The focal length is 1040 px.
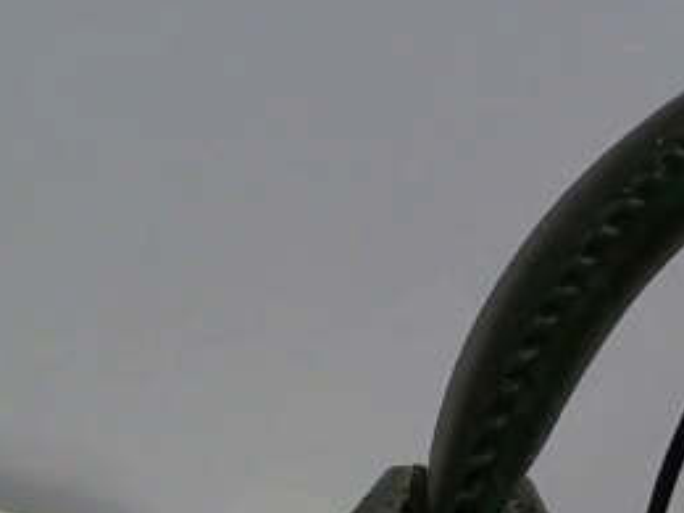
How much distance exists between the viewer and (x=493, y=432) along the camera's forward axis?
111 mm

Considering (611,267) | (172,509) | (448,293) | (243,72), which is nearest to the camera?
(611,267)

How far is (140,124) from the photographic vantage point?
21.96 inches

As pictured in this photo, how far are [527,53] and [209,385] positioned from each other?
0.286m

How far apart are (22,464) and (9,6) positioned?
1.008 ft

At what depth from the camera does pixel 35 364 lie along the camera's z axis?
64.1 cm

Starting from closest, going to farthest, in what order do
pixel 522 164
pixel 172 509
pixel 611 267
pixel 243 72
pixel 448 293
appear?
pixel 611 267 → pixel 243 72 → pixel 522 164 → pixel 448 293 → pixel 172 509

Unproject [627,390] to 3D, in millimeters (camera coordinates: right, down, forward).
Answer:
(213, 99, 749)

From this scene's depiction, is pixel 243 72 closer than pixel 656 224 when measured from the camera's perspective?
No

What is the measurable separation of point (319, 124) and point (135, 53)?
0.328ft

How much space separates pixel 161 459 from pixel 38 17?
310 mm

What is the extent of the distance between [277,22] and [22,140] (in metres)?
0.141

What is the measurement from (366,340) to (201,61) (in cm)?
21.7

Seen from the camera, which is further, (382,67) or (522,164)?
(522,164)

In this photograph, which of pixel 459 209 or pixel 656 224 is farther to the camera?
pixel 459 209

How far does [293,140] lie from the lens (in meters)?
0.577

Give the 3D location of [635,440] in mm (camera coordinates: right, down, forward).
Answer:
(231, 144, 784)

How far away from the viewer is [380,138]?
1.920 ft

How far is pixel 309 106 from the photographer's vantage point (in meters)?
0.567

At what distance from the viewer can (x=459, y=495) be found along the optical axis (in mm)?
111

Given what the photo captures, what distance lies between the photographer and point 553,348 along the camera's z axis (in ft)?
0.366

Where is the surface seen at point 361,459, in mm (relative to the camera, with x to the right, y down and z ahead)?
(15, 146, 741)

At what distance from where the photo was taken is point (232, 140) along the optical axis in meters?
0.572
